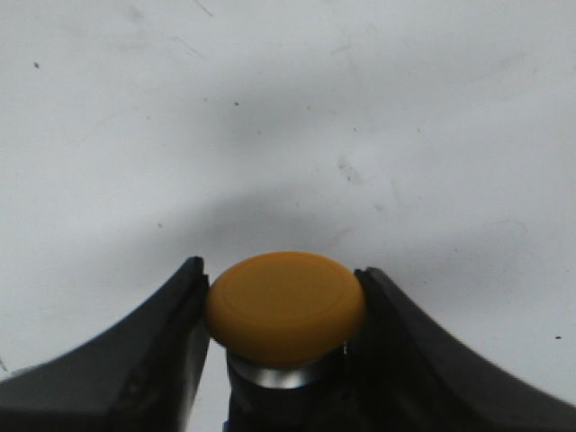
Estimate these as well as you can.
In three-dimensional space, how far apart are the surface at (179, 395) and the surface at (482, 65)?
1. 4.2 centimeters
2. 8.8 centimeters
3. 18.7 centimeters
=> 3
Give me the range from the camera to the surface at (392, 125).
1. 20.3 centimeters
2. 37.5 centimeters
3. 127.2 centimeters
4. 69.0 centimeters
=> 1
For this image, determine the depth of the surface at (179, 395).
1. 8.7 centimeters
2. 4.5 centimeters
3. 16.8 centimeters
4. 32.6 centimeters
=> 1
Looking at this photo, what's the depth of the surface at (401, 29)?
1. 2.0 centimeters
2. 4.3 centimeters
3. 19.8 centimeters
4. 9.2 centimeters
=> 3
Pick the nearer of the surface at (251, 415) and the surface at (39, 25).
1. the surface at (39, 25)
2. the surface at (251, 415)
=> 2
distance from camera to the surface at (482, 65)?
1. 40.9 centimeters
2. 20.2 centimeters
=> 2
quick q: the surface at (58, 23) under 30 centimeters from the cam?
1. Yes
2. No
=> 1
